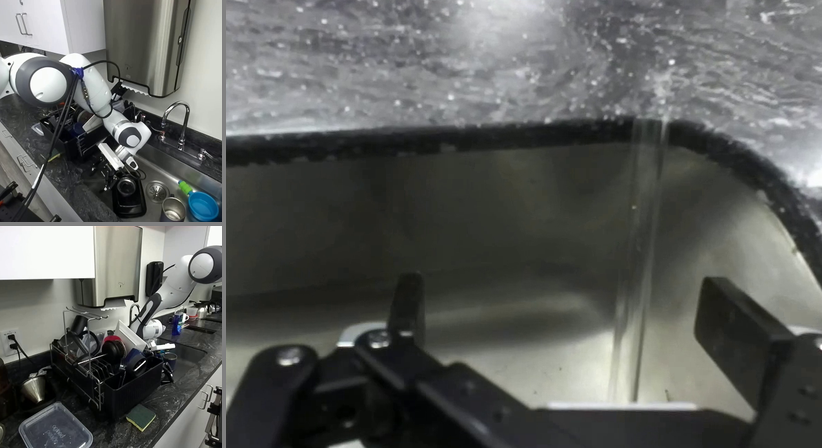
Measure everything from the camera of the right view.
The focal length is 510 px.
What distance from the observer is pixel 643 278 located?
206 mm

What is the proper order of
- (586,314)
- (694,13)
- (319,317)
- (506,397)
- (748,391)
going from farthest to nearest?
(586,314)
(319,317)
(694,13)
(748,391)
(506,397)

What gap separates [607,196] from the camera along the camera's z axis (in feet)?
0.60

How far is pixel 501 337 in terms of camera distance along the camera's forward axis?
9.69 inches

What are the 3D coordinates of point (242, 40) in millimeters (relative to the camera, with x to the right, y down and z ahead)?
(-80, -52, 137)

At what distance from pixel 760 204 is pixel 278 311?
193 millimetres

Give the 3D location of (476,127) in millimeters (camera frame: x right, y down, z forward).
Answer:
(-14, -27, 142)

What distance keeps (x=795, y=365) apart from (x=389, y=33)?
136 mm

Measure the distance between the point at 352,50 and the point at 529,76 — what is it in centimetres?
5.3

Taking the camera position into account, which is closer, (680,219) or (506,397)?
(506,397)

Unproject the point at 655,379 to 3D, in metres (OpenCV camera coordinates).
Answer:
(0.057, 0.068, 0.227)

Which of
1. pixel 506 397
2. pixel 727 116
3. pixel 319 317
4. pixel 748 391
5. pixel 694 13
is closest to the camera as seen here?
pixel 506 397

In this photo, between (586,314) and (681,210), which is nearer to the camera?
(681,210)

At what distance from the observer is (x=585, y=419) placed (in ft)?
0.31

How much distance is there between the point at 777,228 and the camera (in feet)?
0.53

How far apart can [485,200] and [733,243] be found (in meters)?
0.08

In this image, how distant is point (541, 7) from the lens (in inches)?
6.92

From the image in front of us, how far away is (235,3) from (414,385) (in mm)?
127

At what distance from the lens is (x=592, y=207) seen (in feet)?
0.62

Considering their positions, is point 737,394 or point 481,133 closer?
point 481,133

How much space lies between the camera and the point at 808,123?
17.5 centimetres

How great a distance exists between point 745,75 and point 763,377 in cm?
10.2

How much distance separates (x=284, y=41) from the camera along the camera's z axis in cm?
14.1
